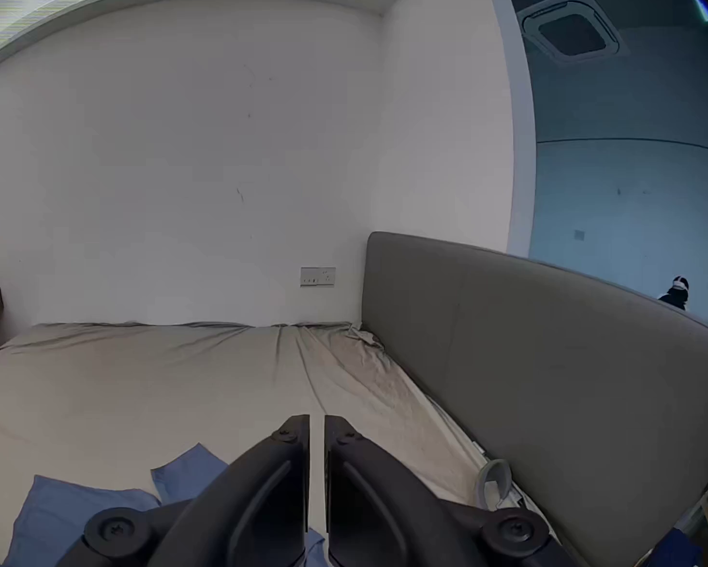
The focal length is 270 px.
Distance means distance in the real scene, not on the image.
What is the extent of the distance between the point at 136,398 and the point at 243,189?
98.3cm

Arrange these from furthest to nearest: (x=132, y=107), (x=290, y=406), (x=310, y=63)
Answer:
(x=310, y=63), (x=132, y=107), (x=290, y=406)

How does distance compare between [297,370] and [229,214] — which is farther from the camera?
[229,214]

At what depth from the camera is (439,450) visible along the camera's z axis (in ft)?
2.04

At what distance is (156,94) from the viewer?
882mm

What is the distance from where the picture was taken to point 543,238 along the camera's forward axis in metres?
0.75

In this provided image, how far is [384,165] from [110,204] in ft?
4.52

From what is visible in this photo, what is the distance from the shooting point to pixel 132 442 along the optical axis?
45.4 centimetres

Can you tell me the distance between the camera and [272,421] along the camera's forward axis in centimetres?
66.8

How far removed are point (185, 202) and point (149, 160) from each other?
0.29 meters

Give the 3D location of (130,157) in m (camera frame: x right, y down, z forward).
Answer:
(-1.016, -0.629, 0.916)

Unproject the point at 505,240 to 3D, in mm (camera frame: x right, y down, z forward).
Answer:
(419, -123, 689)

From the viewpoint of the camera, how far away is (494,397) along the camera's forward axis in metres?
0.60

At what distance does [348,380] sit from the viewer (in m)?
0.93

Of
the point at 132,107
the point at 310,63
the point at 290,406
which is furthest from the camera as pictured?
the point at 310,63

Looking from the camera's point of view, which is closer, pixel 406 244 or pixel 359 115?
pixel 406 244

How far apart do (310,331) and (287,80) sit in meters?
1.27

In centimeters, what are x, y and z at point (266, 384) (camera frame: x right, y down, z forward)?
(-28.8, 33.6, 84.5)

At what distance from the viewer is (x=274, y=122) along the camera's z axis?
1140 millimetres

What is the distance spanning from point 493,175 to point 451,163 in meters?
0.20

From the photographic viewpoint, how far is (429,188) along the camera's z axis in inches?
39.63

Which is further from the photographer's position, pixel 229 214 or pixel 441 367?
pixel 229 214

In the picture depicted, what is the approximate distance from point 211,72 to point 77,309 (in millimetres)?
1406
